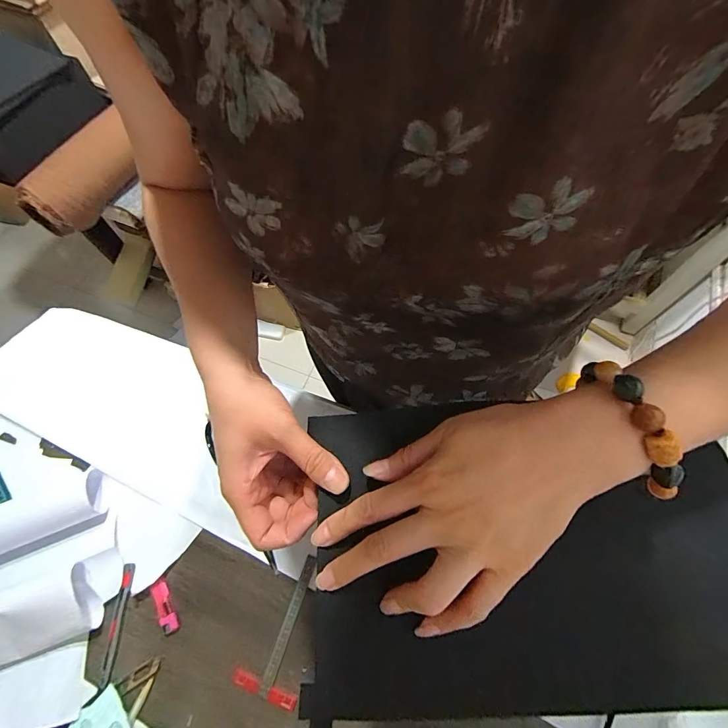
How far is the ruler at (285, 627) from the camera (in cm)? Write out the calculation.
Edge pixels: (312, 555), (262, 697)
Physical span across the view ≈ 20.8 cm
Apparent span = √((312 − 262)² + (697 − 555)²) = 151 px
Focal length ≈ 370 px
Distance from the camera = focal length × physical span ÷ apparent span = 370 × 20.8 ÷ 151 = 51.0 cm
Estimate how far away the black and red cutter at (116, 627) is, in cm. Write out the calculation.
Edge pixels: (129, 563), (102, 691)
Physical span across the view ≈ 18.0 cm
Apparent span = √((129 − 102)² + (691 − 563)²) = 131 px
Distance from the camera = focal length × physical span ÷ apparent span = 370 × 18.0 ÷ 131 = 50.8 cm
